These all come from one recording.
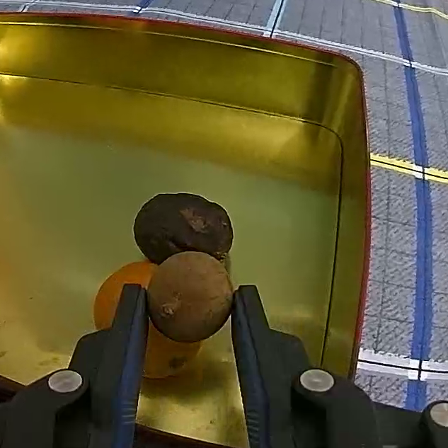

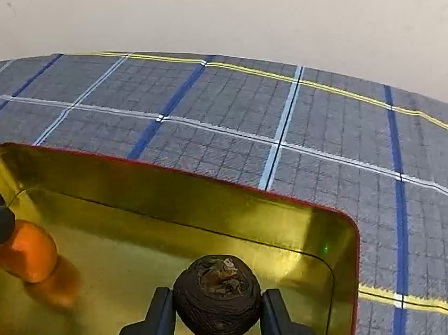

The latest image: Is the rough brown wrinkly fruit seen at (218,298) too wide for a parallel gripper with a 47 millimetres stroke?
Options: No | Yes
No
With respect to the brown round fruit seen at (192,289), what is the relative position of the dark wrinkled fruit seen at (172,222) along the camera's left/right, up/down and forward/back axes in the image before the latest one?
6 millimetres left, then 14 millimetres up, then 47 millimetres forward
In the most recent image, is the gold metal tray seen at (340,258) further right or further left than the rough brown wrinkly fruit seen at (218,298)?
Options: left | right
right
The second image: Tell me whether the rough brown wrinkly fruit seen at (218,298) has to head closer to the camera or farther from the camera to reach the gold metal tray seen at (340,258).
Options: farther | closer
farther
